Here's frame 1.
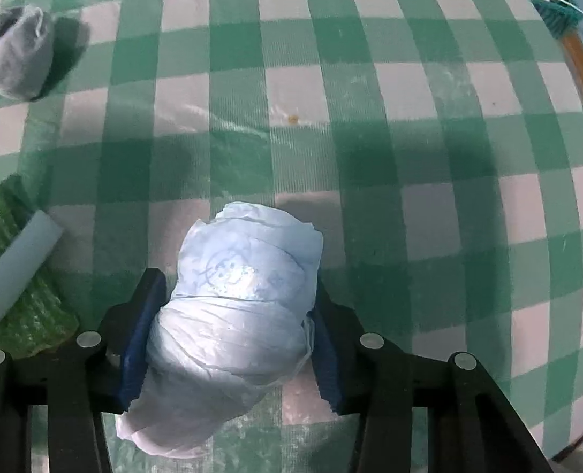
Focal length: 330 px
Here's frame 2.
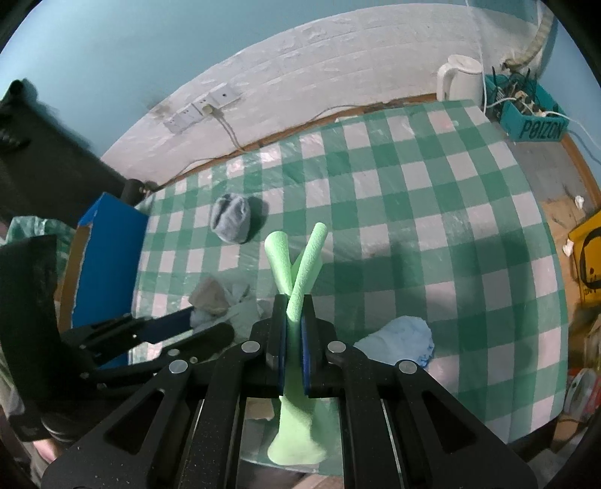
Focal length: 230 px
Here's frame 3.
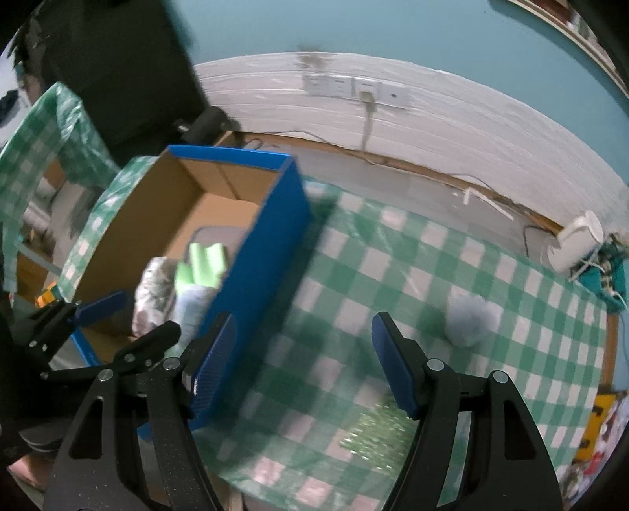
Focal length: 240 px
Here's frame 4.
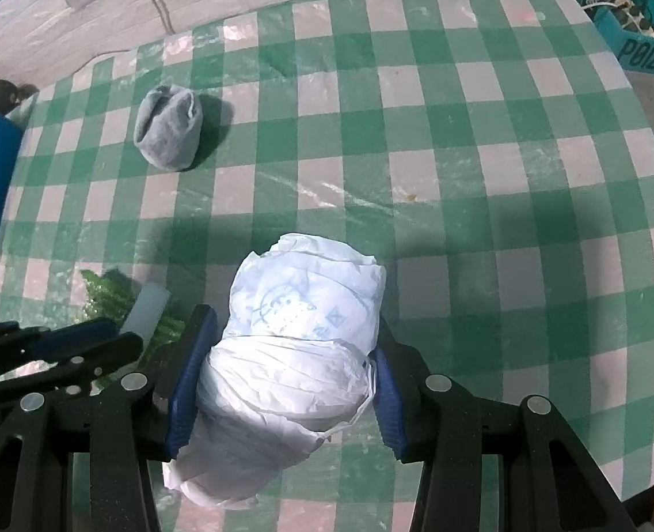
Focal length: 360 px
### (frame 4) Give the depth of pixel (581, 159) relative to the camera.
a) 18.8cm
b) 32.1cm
a

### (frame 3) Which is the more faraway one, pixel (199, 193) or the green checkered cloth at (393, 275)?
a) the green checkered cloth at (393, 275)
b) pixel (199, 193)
b

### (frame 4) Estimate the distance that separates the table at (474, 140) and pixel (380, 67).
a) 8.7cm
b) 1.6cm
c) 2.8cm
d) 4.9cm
a

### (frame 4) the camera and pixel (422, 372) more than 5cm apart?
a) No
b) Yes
b

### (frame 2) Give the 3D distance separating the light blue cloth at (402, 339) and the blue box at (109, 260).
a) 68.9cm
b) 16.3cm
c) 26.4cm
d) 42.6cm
d

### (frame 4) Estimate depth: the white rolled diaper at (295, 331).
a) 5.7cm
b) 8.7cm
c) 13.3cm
b

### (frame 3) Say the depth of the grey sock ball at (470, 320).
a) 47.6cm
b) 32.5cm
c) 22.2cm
c

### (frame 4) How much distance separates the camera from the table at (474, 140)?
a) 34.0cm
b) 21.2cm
b

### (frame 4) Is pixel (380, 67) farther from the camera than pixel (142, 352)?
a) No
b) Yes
b

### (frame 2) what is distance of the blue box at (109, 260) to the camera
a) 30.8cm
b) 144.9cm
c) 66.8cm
a

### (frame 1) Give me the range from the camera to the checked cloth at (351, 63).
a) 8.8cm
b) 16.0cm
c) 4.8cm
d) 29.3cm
b

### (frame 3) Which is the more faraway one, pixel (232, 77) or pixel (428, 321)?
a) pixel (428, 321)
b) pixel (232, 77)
b

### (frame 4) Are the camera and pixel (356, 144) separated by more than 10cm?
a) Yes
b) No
a

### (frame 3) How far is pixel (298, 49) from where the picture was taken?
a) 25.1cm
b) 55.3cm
b

